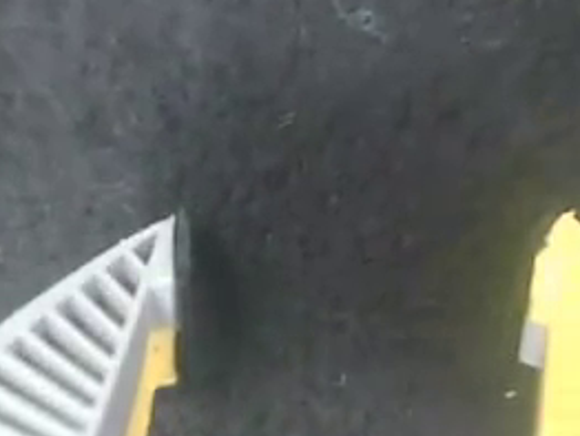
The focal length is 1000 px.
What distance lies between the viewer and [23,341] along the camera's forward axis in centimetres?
9.8

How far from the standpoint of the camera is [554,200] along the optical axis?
0.416 ft

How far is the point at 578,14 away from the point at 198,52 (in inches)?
1.82

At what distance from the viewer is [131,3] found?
0.379ft

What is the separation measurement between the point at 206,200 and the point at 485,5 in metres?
0.041

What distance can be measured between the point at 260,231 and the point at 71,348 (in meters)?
0.034

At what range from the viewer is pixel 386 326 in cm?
13.0

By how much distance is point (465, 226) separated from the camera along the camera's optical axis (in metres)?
0.127

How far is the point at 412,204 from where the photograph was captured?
12.6 centimetres

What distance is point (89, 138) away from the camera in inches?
4.71

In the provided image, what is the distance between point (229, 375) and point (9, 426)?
0.045 metres

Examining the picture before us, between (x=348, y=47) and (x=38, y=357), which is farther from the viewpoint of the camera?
(x=348, y=47)

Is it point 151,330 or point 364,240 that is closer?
point 151,330

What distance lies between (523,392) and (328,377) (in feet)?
0.084

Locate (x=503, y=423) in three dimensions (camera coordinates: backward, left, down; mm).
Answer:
(-135, -28, 27)

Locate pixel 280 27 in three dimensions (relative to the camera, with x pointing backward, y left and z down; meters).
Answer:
(-0.118, 0.001, -0.023)

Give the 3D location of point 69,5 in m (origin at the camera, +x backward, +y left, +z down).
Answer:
(-0.115, 0.026, -0.025)

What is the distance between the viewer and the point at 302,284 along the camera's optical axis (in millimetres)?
127

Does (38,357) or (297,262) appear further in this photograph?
(297,262)

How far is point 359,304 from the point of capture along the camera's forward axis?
12.9cm
